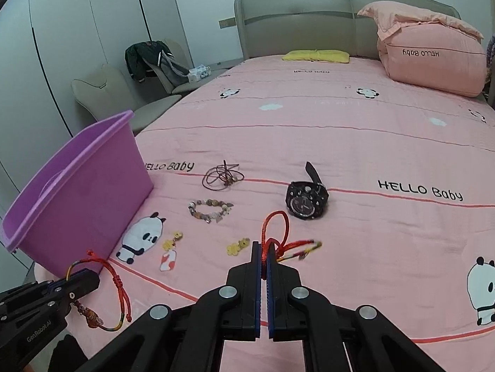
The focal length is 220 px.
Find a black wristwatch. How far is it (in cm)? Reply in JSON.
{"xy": [306, 199], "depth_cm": 31.6}
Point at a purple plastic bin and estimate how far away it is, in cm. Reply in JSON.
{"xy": [79, 203], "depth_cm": 25.5}
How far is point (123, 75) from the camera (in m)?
1.110
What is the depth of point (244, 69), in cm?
121.7
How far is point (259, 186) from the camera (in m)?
0.398
